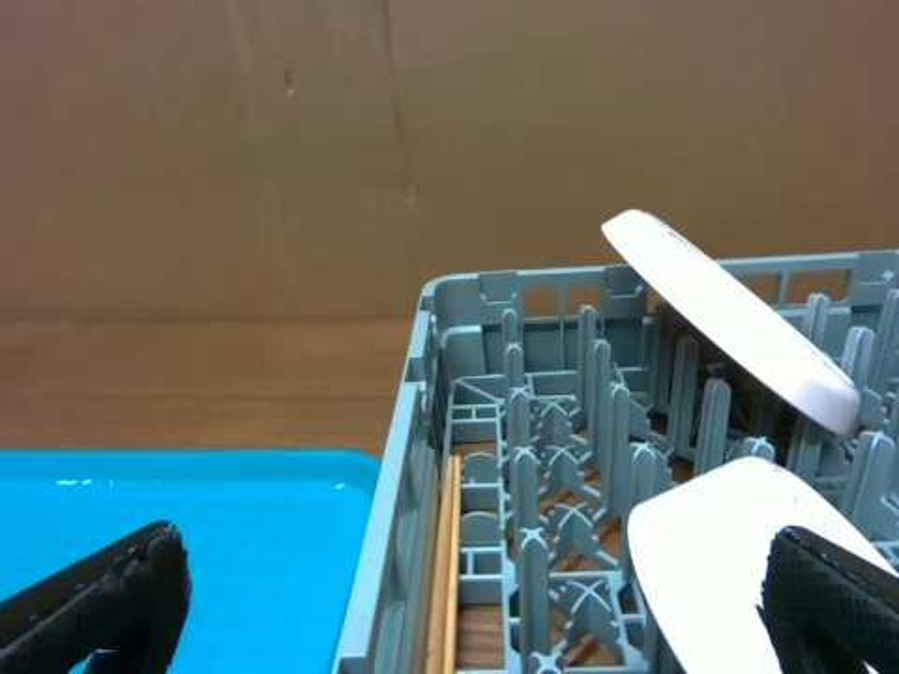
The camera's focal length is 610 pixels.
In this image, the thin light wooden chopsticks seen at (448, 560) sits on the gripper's left.
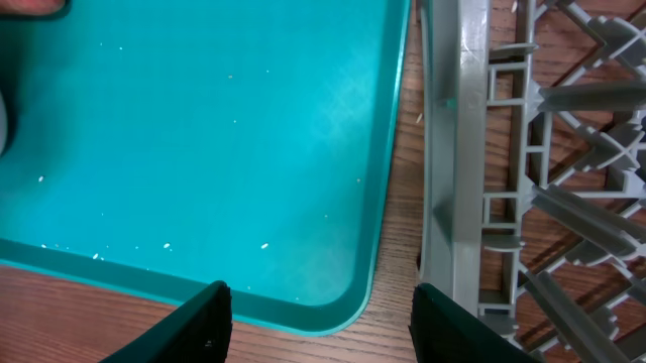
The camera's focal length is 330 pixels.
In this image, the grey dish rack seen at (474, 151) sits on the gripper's right.
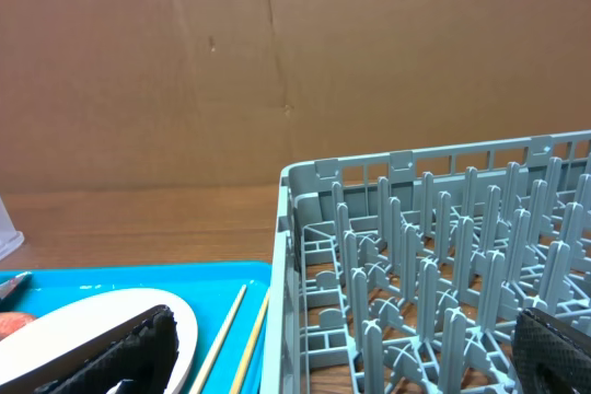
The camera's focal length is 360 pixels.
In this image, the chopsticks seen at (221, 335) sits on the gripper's left.
